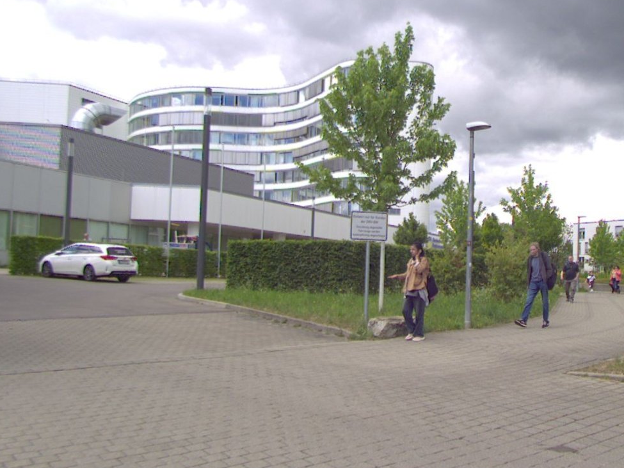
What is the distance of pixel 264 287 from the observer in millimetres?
20466

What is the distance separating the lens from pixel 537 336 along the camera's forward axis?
10.5 meters

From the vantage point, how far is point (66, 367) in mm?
8048

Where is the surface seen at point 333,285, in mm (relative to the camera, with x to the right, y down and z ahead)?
(678, 1466, 19023)

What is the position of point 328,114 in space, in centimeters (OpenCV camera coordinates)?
(43, -271, 1510)

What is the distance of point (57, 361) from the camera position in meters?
8.79

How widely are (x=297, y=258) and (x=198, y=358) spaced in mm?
11105

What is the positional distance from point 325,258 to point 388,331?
8.20 m

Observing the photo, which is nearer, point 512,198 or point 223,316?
point 223,316

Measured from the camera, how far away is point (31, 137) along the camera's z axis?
4726 cm

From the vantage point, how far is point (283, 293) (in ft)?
55.1

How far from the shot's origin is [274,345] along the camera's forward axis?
9969 millimetres

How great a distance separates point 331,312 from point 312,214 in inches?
1718

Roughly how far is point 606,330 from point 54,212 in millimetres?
36611

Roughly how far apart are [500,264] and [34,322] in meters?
10.8

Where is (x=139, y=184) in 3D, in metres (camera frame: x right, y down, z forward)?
(-11.66, -3.23, 46.11)

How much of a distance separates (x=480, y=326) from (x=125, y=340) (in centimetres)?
632

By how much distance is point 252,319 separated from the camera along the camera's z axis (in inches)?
533

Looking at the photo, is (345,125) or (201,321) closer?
(201,321)

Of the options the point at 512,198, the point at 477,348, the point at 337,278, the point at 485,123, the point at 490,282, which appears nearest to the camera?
the point at 477,348

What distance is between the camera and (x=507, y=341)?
9.90 meters

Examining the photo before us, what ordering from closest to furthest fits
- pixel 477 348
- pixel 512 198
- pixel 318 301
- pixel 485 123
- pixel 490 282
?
pixel 477 348 < pixel 485 123 < pixel 318 301 < pixel 490 282 < pixel 512 198

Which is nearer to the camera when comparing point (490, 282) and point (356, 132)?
point (356, 132)
